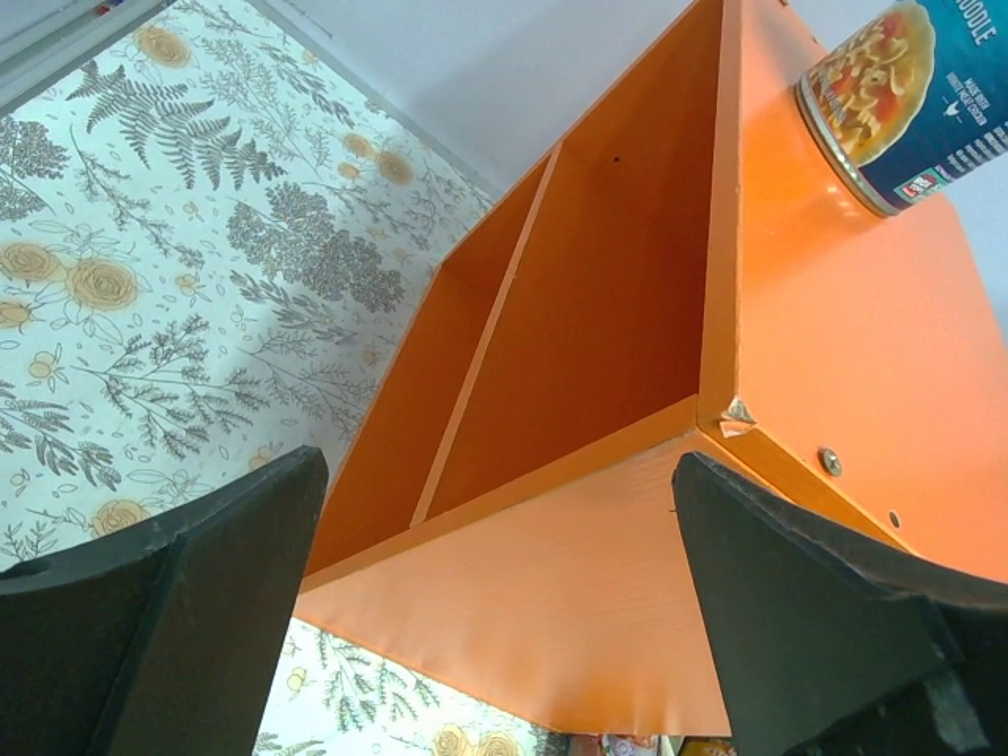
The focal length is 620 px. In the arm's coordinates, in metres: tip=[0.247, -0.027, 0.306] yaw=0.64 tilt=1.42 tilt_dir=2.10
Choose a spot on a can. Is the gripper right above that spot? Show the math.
Can: pixel (904, 106)
Spot straight below the gripper: (205, 619)
Error right in the image ≈ 0.150 m
Error up in the image ≈ 0.169 m
Image right, in the arm's axes = (cos(yaw), sin(yaw)) = (cos(0.64), sin(0.64)) = (0.802, 0.597)
Image up, in the arm's axes = (-sin(yaw), cos(yaw)) = (-0.597, 0.802)
Move = error right * image right + error up * image up = 0.150 * (0.802, 0.597) + 0.169 * (-0.597, 0.802) = (0.019, 0.225) m
New position = tip + move = (0.247, -0.027) + (0.019, 0.225) = (0.266, 0.198) m
Distance to move = sqrt(0.019^2 + 0.225^2) = 0.226 m
Lined up (within 0.02 m)? 0.226 >= 0.02, so no
